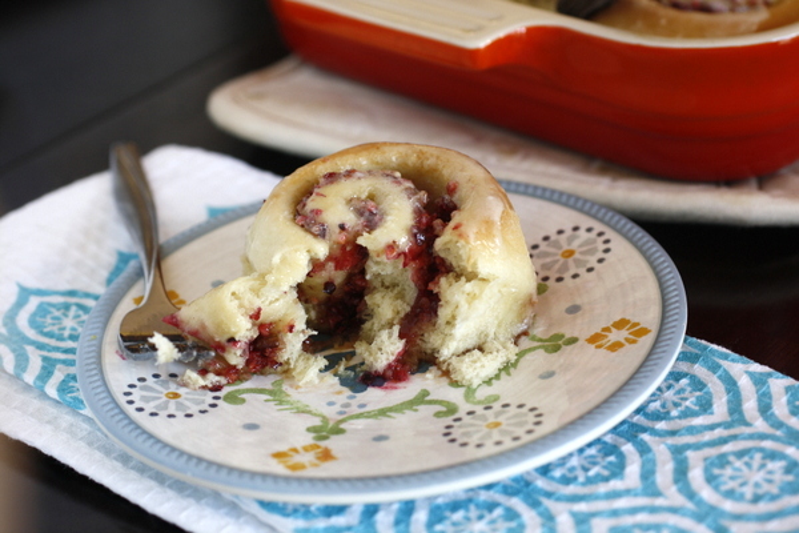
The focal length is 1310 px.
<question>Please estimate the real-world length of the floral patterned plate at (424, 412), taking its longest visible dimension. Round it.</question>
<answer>7 in or so.</answer>
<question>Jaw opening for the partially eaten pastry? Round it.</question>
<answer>About 3 in.</answer>
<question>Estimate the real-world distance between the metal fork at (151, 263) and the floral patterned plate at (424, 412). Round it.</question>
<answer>~5 in</answer>
